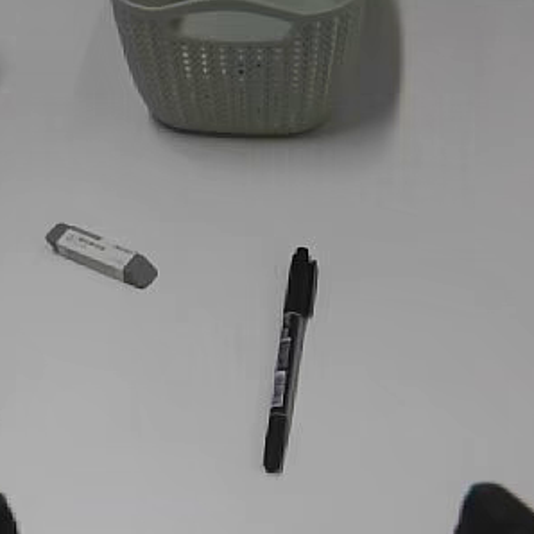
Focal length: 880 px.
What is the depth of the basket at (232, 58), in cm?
50.7
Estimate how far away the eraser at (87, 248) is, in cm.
49.7
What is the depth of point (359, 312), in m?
0.457
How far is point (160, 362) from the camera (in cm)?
44.1
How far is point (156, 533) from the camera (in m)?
0.383
